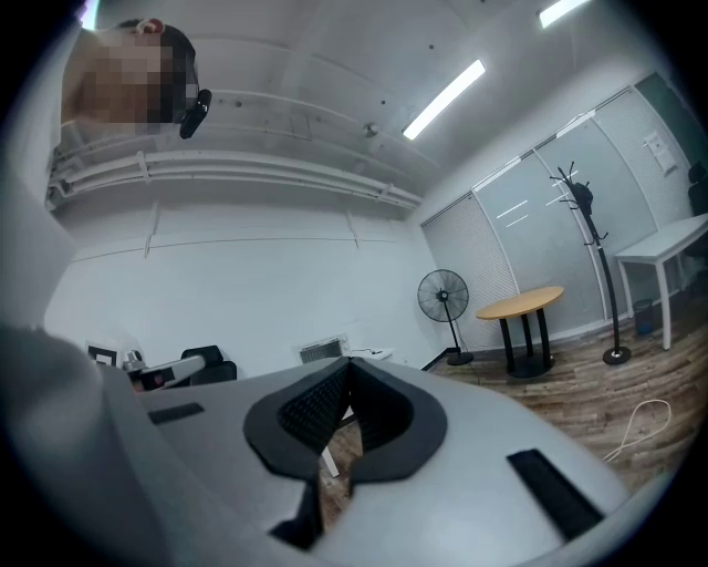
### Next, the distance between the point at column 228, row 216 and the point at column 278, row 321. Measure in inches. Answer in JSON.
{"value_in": 50.6}

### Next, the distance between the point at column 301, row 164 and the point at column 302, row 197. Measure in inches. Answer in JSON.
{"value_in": 24.7}

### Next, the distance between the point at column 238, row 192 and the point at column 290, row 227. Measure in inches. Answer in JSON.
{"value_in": 32.2}

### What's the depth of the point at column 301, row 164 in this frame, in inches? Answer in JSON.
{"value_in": 59.8}

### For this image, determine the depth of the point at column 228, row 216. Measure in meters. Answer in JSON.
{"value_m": 1.538}

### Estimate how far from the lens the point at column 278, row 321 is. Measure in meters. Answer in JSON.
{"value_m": 1.492}

